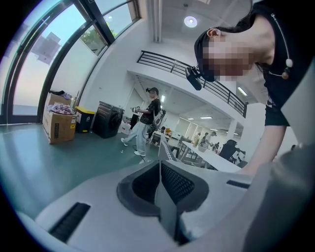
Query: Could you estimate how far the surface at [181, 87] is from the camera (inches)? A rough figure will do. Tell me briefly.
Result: The camera sees the surface at [181, 87] at a depth of 97 in.
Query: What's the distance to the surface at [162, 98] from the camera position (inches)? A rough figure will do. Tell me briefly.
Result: In camera coordinates, the surface at [162, 98] has a depth of 162 in.
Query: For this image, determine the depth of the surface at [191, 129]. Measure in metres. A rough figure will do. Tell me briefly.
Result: Relative to the camera, the surface at [191, 129] sits at a depth of 6.13 m.
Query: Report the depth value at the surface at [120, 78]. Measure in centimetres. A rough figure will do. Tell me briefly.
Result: From the lens, the surface at [120, 78] is about 235 cm away.
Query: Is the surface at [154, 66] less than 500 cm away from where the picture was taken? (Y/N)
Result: Y
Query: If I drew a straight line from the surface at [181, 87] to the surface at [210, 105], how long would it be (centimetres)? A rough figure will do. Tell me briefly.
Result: The real-world distance between the surface at [181, 87] and the surface at [210, 105] is approximately 143 cm.
